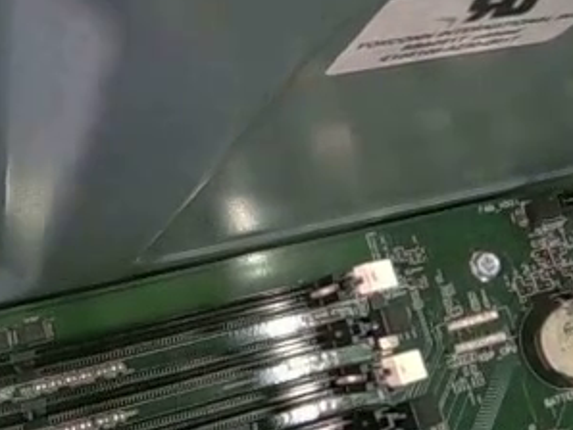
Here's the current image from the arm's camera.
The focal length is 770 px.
Camera-to-surface at 118,70 range? (in centimeters)
Answer:
6.8
i need the depth for the surface at 510,294
(in centimeters)
Answer:
20.9
What's the depth of the surface at 454,400 in this frame? (in centimeters)
Answer:
19.5
